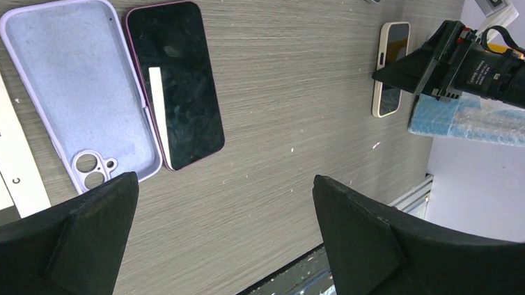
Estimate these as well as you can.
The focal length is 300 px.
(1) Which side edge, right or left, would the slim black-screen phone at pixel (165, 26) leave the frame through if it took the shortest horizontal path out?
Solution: left
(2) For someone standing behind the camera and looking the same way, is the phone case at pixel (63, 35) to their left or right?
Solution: left
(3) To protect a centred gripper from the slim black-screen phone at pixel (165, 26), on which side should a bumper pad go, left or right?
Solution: left
